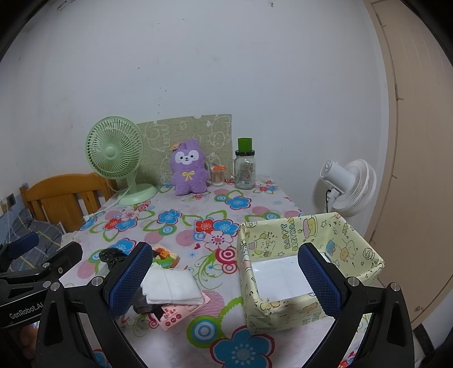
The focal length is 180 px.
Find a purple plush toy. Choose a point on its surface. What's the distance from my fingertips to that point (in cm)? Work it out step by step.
Where the fingertips would meet: pixel (226, 242), depth: about 12.9 cm
Purple plush toy: pixel (191, 175), depth: about 61.4 cm
Ahead = object depth - fingertip depth = 61.4 - 12.9 = 48.5 cm
Right of the fingertips: about -12.2 cm
Down from the fingertips: about -10.2 cm
Straight-line distance = sqrt(ahead^2 + right^2 + down^2) = sqrt(48.5^2 + (-12.2)^2 + (-10.2)^2) = 51.0 cm
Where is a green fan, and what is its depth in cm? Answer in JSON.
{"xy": [115, 139], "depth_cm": 44.7}
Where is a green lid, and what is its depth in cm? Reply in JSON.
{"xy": [244, 143], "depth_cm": 59.1}
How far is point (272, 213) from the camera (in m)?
0.485
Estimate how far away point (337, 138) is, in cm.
73.7
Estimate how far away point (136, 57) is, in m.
0.501
